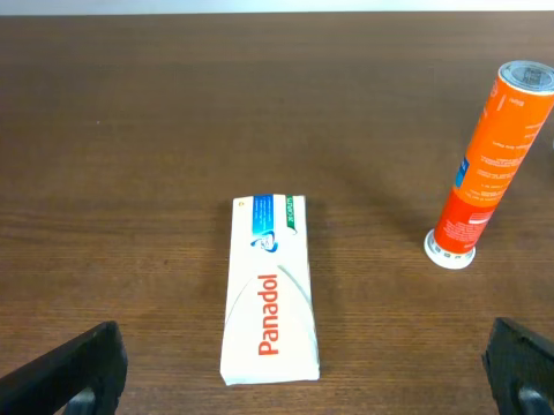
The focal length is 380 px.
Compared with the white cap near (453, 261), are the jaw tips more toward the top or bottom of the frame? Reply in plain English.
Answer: The jaw tips are nearer the bottom of the frame than the white cap near (453, 261).
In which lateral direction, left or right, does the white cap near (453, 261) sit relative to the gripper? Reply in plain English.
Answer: Right.
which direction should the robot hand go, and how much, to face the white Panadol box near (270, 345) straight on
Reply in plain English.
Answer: The offset is 2.0 cm to the left and 8.0 cm down.
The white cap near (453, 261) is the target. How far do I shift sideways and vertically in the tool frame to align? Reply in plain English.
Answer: In the tool frame, pointing the fingers straight at the white cap near (453, 261) calls for a shift of 9.9 cm to the right and 7.4 cm down.
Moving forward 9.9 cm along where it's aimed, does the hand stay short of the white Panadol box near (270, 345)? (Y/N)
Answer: N
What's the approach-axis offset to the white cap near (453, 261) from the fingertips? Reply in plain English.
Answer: 14.5 cm forward.
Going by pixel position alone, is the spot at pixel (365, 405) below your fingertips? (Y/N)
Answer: Y.
